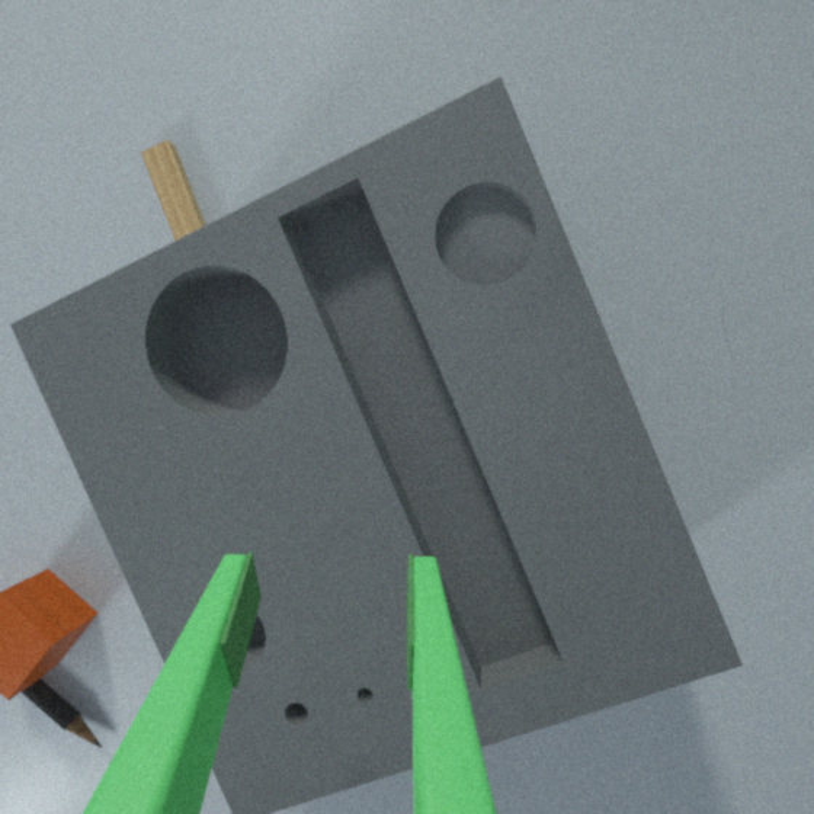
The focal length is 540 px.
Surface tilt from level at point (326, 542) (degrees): 0 deg
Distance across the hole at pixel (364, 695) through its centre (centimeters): 0.5 cm
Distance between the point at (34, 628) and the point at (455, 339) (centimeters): 22.3 cm
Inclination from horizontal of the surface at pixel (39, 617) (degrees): 90 deg
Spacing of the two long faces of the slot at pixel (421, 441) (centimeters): 2.6 cm
